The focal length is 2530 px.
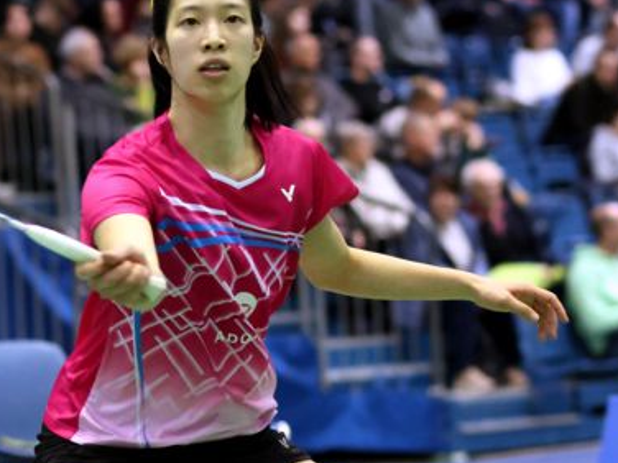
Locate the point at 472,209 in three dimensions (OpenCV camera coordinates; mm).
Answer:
(1135, -153, 17664)

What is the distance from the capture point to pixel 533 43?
21.2m

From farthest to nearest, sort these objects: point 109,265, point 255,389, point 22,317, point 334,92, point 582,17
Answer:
point 582,17, point 334,92, point 22,317, point 255,389, point 109,265

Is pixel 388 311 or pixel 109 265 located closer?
pixel 109 265

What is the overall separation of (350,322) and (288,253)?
12178 mm

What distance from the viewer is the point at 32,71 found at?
15.8m

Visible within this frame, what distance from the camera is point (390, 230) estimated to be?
55.4 feet

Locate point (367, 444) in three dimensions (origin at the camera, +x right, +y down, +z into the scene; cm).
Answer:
(38, 140, 1663)

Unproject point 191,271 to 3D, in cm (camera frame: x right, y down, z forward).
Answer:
(-24, 8, 519)

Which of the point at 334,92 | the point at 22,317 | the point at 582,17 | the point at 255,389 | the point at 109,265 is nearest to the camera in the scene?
the point at 109,265

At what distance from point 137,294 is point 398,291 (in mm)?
1226

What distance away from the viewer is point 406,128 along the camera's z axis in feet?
58.9

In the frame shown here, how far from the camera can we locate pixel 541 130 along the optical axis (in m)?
20.7

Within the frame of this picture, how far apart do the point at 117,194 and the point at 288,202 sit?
0.49 metres

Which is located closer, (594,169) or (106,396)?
(106,396)

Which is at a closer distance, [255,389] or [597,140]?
[255,389]

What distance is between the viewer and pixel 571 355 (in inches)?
700

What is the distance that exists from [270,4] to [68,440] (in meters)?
14.3

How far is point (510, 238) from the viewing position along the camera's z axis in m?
17.6

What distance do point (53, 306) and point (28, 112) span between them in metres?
1.35

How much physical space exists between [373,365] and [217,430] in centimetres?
1202

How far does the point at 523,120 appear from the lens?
20.6 m

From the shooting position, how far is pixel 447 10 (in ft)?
71.5
